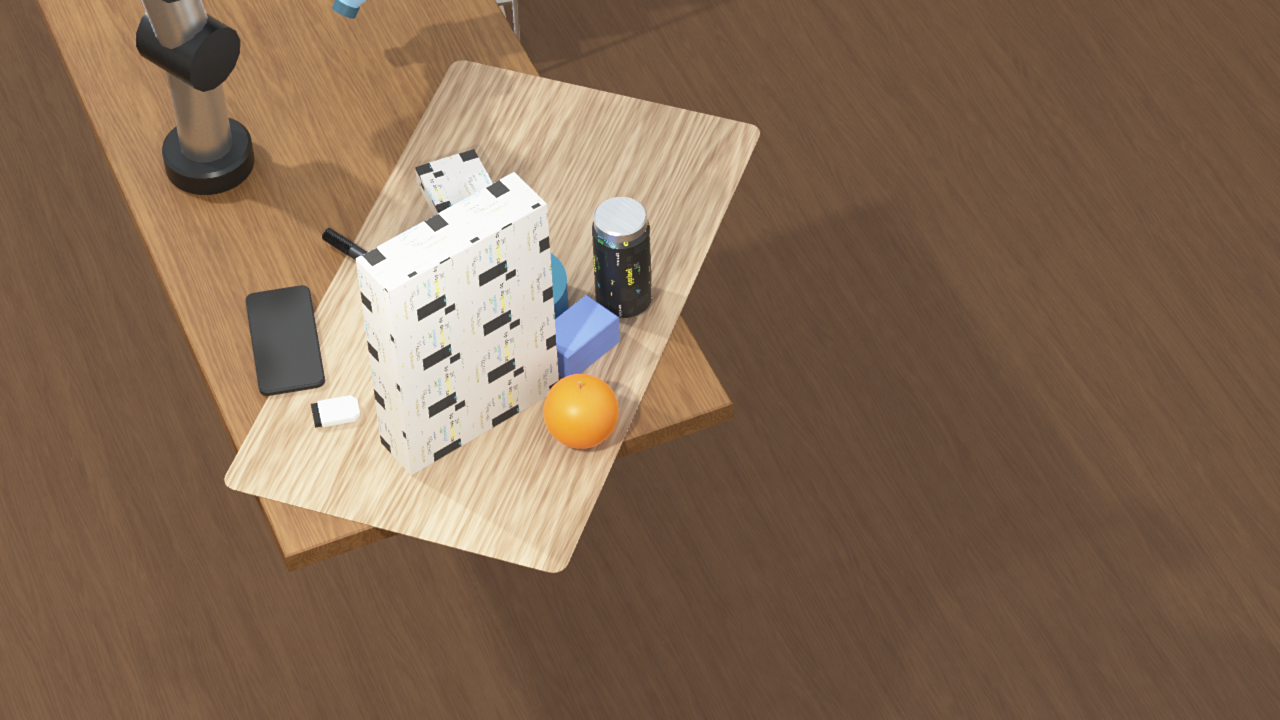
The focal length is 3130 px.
The camera is separated from the plug seen at x=335, y=411 by 333 cm.
Seen from the camera, the box seen at x=451, y=180 lies at a depth of 353 cm.
Measured in 3D, the distance from the box seen at x=451, y=180 to the plug seen at x=335, y=411 is 34 cm.
For the jar seen at x=622, y=257 versus the point at x=75, y=717, the deeper object is the point at x=75, y=717.
The camera sees the phone seen at x=285, y=340 at a depth of 340 cm.
Behind the point at x=614, y=323, at a greater camera distance, sits the point at x=1021, y=383, by 112 cm.
